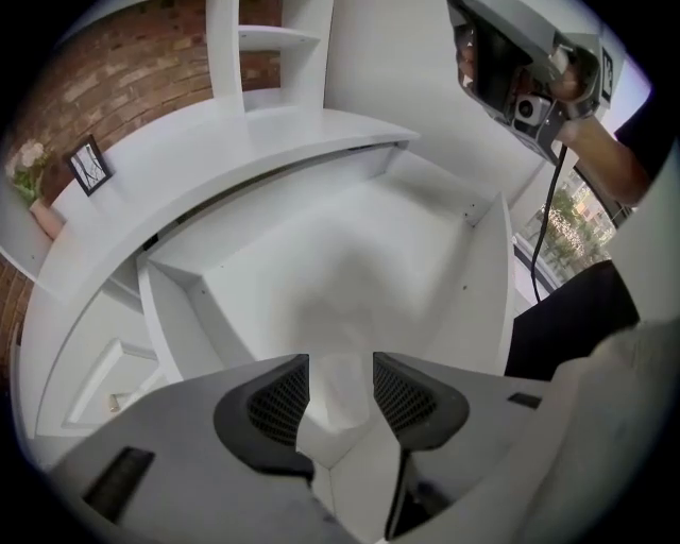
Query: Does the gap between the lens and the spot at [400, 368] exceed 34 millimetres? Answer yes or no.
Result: yes
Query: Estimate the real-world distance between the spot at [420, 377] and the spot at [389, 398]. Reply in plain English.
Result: A string stretched from the spot at [420, 377] to the spot at [389, 398] would measure 35 millimetres.
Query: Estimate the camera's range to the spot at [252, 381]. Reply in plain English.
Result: The range from the camera to the spot at [252, 381] is 60 millimetres.
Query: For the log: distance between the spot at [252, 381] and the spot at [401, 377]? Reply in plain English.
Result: The vector from the spot at [252, 381] to the spot at [401, 377] has a length of 75 millimetres.
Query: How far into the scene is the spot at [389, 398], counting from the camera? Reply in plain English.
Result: The spot at [389, 398] has a depth from the camera of 83 millimetres.
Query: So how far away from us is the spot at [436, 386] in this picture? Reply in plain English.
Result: The depth of the spot at [436, 386] is 55 millimetres.
